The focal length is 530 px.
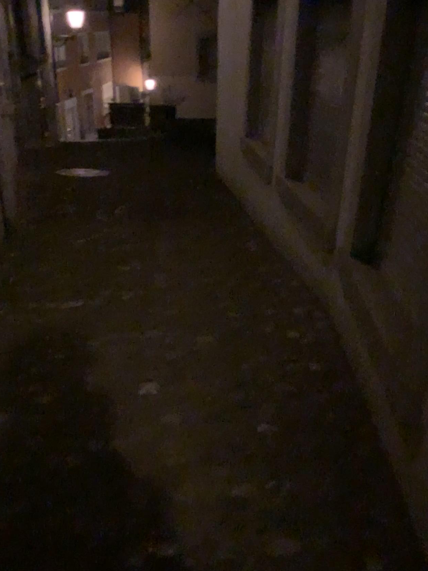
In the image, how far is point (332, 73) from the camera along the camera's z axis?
123 inches

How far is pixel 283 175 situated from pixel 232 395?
2.05 meters

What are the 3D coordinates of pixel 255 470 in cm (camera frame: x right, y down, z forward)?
(15, 65, 189)

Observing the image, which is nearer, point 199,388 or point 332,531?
point 332,531

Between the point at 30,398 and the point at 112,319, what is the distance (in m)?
0.83

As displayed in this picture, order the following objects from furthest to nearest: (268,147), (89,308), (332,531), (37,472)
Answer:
(268,147)
(89,308)
(37,472)
(332,531)

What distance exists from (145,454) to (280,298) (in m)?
1.58

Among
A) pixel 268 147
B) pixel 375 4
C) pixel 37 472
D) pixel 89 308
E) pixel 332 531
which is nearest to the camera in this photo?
pixel 332 531

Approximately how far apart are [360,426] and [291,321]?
97 cm

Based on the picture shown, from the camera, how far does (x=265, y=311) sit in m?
3.14

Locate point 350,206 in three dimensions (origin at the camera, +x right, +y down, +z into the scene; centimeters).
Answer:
(64, -37, 252)

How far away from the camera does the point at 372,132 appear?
2.35m

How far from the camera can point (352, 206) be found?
251cm

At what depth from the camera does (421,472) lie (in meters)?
1.64

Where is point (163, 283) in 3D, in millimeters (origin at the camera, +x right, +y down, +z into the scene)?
(-336, -15, 3539)

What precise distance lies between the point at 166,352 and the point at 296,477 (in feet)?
3.37

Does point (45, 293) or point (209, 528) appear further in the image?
point (45, 293)

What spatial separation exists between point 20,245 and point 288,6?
259 centimetres

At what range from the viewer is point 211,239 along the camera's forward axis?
4433mm

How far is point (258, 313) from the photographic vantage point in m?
3.11

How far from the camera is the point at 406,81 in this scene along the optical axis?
2109mm

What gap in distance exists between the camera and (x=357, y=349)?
2338 mm

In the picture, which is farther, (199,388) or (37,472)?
(199,388)
